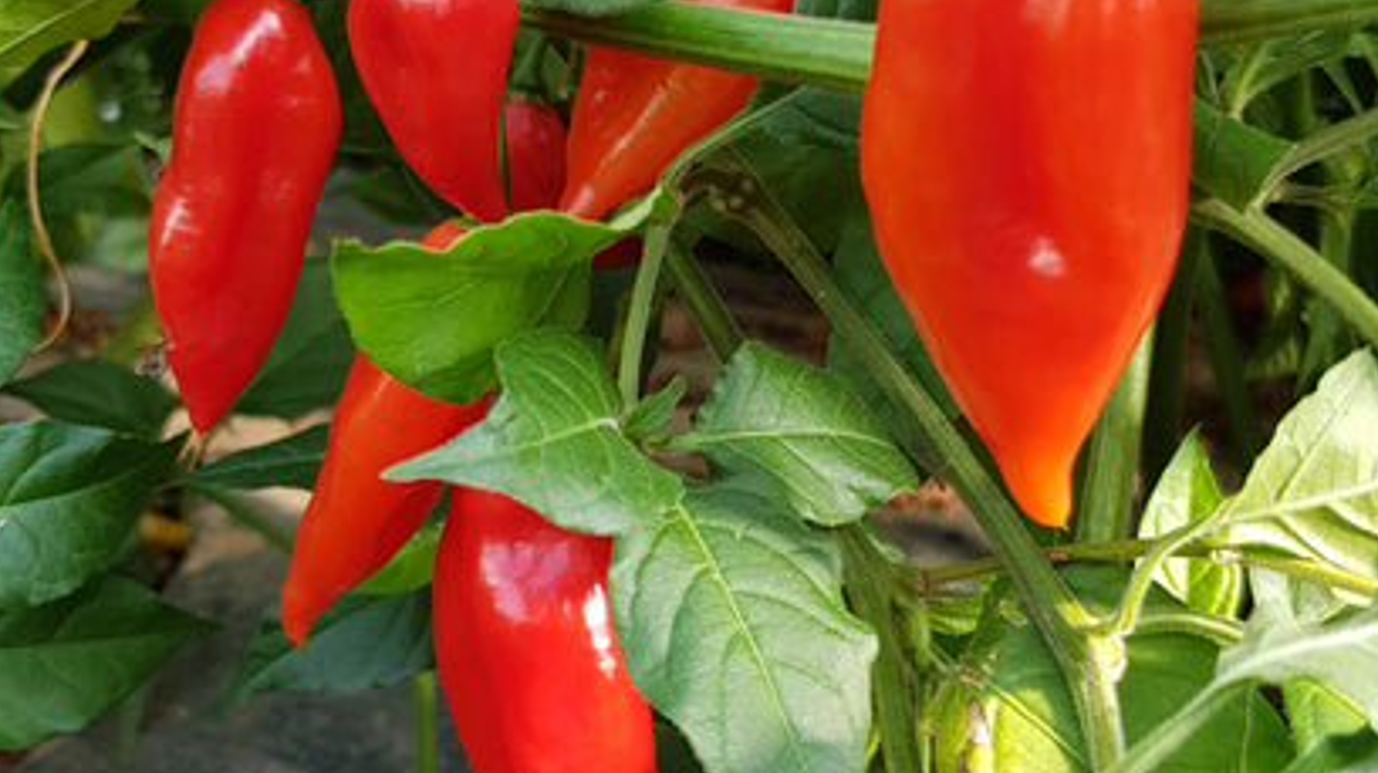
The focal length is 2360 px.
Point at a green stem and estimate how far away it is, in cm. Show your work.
Pixel: (957, 467)
Edge pixels: (734, 163), (1119, 751)
Apparent size = sqrt((1119 - 734)^2 + (751 - 163)^2) = 703 px
Physical size: about 8.6 cm
Depth = focal length * physical size / apparent size = 2360 * 8.6 / 703 = 28.9 cm
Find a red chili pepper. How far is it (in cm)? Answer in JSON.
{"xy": [1041, 106], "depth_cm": 23.9}
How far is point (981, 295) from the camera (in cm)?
24.6
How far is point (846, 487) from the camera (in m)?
0.278
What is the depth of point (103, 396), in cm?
41.0
